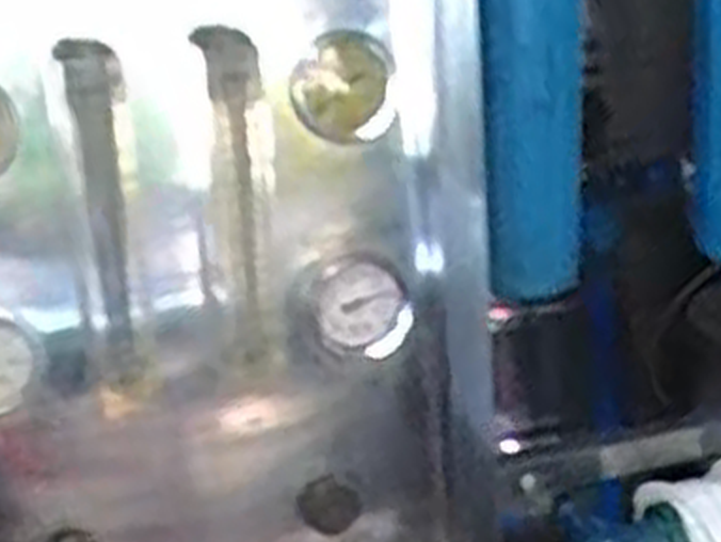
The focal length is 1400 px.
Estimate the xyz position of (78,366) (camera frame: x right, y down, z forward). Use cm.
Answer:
(-16.7, 5.7, 85.3)

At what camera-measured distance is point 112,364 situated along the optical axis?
0.86m

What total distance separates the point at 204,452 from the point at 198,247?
141mm

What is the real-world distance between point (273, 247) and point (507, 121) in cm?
50.2

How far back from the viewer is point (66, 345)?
33.09 inches

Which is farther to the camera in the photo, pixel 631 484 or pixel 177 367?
pixel 631 484

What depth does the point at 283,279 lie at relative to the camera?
901 mm

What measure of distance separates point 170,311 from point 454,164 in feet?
0.75

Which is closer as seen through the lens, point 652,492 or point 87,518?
point 87,518

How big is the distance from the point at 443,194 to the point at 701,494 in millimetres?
392

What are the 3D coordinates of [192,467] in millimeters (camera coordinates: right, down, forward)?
(-106, 126, 907)

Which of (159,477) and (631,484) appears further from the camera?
(631,484)

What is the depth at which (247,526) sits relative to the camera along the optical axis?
94.2cm

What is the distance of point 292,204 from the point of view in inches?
35.16

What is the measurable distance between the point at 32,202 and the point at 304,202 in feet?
0.56

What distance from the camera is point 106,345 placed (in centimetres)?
84.9

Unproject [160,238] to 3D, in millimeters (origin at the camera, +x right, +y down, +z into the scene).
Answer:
(-117, -19, 837)

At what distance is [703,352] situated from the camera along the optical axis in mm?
2118

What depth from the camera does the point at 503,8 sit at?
4.121 ft

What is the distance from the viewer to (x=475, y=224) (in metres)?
1.00
